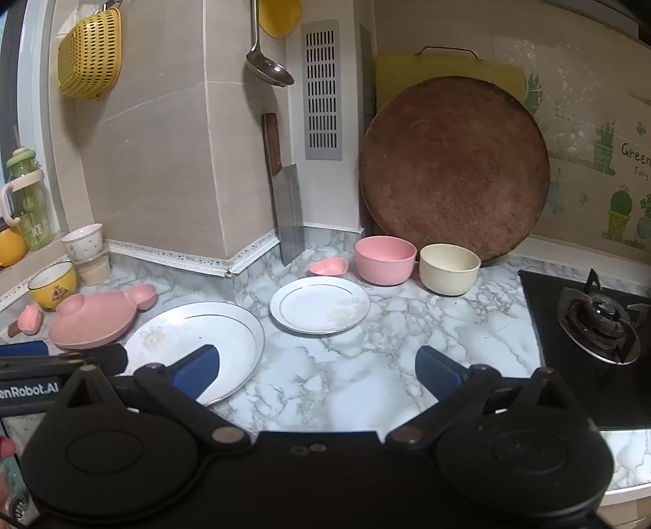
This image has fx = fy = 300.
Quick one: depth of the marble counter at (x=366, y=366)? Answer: Around 14.5 inches
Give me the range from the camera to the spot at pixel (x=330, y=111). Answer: Around 20.8 inches
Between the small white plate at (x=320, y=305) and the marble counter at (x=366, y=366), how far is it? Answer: Around 5.8 inches
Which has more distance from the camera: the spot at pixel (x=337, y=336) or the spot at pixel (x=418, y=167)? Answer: The spot at pixel (x=418, y=167)
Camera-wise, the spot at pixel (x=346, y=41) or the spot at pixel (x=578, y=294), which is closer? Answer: The spot at pixel (x=578, y=294)
